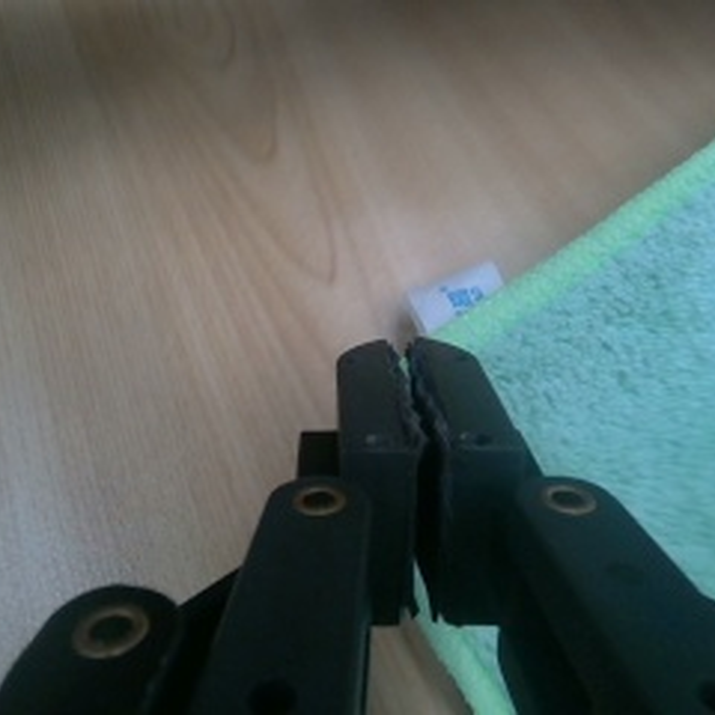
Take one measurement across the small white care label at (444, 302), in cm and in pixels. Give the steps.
Real size ≈ 2.2 cm
Endpoints: (411, 315), (503, 280)
Apparent size = √((503 − 411)² + (315 − 280)²) = 98 px
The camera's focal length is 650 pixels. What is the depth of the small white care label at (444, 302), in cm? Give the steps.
Depth = focal length × real size / apparent size = 650 × 2.2 / 98 = 14.6 cm
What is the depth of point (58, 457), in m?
0.134
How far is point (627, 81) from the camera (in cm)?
17.5
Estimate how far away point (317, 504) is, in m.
0.072
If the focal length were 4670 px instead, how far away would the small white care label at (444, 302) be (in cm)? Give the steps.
Depth = focal length × real size / apparent size = 4670 × 2.2 / 98 = 104.8 cm
